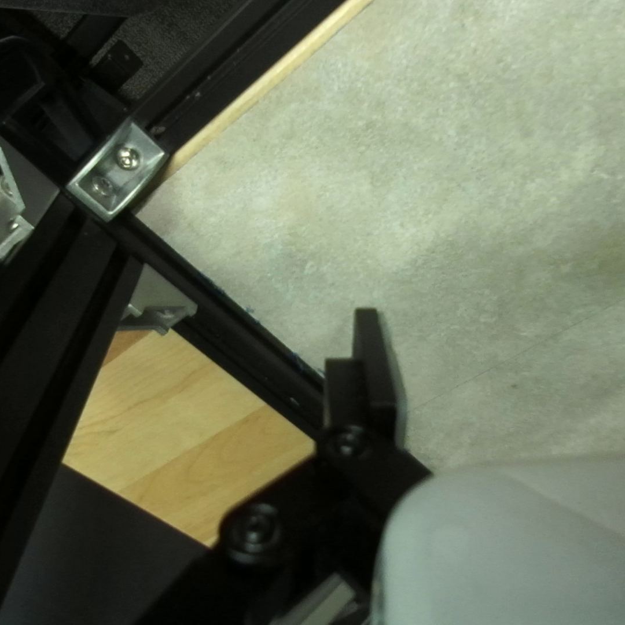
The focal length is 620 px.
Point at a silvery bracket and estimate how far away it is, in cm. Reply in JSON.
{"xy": [117, 170], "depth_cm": 22.9}
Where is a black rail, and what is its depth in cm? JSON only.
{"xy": [232, 324], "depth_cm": 26.7}
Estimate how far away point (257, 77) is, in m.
0.218
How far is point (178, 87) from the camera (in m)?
0.222
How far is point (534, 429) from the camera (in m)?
0.329
